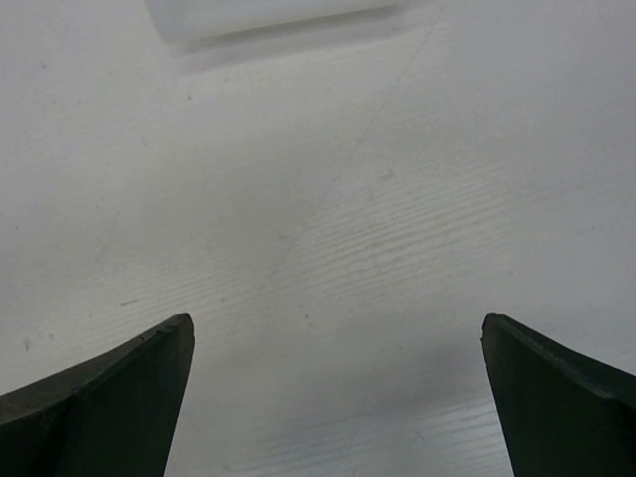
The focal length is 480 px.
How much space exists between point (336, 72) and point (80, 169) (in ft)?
0.48

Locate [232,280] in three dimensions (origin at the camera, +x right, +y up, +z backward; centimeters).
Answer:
(-4.3, -2.1, -24.3)

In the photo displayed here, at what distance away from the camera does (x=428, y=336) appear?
222mm

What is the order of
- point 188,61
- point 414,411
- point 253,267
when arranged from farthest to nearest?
1. point 188,61
2. point 253,267
3. point 414,411

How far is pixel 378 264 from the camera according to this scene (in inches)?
9.10

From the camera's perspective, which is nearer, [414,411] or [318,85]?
[414,411]

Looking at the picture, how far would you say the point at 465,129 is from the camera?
23.2 cm

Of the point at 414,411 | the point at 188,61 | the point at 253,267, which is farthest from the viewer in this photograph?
the point at 188,61

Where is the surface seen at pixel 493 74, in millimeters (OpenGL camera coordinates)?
(85, 80, -233)

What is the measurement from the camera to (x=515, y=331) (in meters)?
0.12

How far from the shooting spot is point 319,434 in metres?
0.23

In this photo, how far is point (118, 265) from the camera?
25.6 centimetres

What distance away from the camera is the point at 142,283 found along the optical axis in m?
0.25

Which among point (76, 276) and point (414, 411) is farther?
point (76, 276)

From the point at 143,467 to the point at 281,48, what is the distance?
0.686ft

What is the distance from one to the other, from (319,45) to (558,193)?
0.456 ft

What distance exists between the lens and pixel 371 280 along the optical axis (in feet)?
0.76

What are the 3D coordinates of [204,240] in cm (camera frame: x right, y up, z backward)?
(-5.8, -0.1, -24.9)

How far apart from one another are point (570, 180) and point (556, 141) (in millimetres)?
20

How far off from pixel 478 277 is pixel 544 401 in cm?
12.5

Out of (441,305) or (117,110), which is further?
(117,110)

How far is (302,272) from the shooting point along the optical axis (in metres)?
0.24

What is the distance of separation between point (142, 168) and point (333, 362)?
0.14 metres
